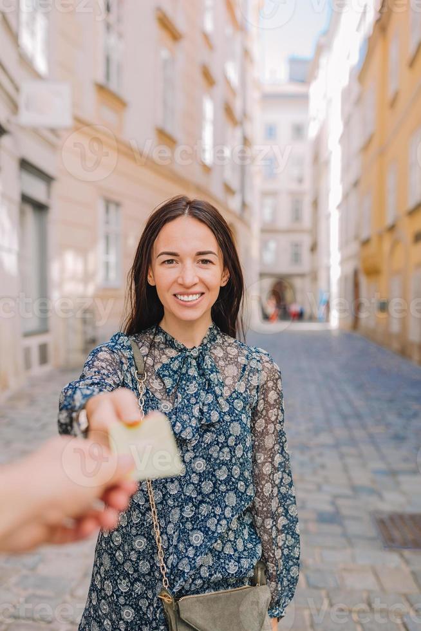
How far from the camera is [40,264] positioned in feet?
33.6

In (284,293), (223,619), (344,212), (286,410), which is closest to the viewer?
(223,619)

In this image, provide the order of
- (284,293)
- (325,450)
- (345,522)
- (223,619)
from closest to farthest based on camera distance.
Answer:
1. (223,619)
2. (345,522)
3. (325,450)
4. (284,293)

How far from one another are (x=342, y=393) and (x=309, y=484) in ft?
14.5

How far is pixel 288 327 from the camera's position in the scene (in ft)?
94.7

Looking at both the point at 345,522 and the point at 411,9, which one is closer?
the point at 345,522

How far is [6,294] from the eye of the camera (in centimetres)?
802

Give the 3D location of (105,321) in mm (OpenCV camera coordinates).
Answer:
(-2091, 121, 11789)

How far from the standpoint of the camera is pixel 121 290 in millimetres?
12273

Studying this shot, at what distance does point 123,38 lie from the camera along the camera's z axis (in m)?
12.1

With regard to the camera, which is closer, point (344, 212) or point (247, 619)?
point (247, 619)

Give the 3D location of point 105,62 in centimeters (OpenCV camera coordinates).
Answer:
(-204, -489, 1149)

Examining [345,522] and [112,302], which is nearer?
[345,522]

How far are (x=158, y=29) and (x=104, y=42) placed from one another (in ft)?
8.25

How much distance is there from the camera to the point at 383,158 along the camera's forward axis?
680 inches

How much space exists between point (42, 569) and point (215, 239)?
255cm

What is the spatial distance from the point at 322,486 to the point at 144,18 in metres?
11.4

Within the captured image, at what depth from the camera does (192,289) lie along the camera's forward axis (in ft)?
4.91

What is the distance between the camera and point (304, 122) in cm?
4825

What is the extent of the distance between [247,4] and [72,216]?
1578 cm

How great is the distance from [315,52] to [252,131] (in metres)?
9.77

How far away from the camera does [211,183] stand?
60.6 feet

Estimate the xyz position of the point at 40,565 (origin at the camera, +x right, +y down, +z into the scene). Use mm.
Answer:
(-955, 1407, 3340)
